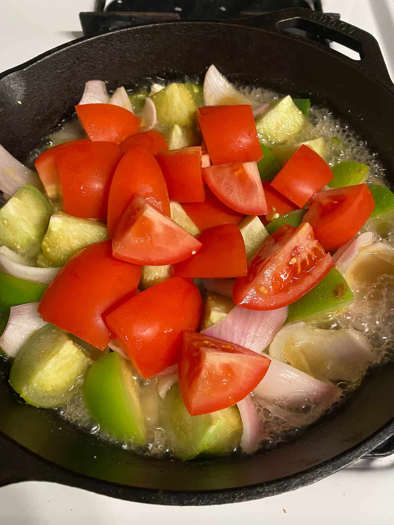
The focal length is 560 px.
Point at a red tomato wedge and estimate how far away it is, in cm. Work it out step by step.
Position in the image: (89, 293)
Endpoints: (61, 328), (117, 259)
Apparent size = sqrt((117 - 61)^2 + (328 - 259)^2) = 89 px
Real size ≈ 4.9 cm
Depth = focal length * real size / apparent size = 560 * 4.9 / 89 = 30.8 cm
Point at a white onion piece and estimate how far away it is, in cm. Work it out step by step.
Position in the image: (249, 327)
Endpoints: (201, 332), (283, 323)
Apparent size = sqrt((283 - 201)^2 + (332 - 323)^2) = 82 px
Real size ≈ 4.7 cm
Depth = focal length * real size / apparent size = 560 * 4.7 / 82 = 32.1 cm
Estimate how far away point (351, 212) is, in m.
0.337
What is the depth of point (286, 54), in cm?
41.1
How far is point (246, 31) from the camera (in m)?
0.403
